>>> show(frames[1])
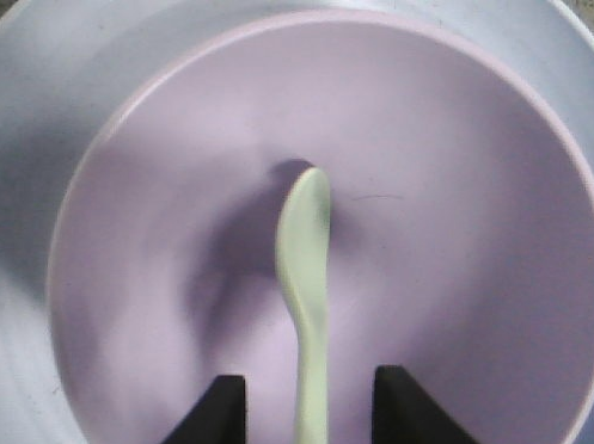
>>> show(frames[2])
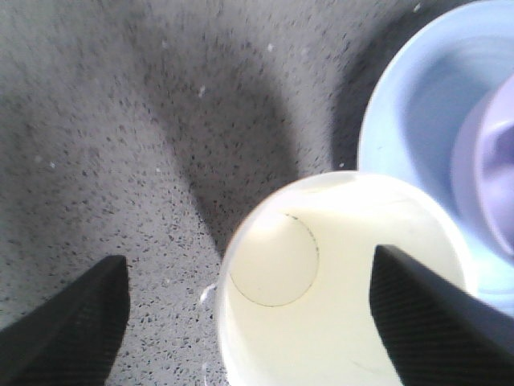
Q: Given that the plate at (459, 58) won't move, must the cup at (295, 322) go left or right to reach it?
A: Right.
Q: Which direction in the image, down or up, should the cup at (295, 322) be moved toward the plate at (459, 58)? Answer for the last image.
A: Up.
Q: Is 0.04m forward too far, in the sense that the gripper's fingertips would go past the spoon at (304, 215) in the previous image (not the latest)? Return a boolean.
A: False
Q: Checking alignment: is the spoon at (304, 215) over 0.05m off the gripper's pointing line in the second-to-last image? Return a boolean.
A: False
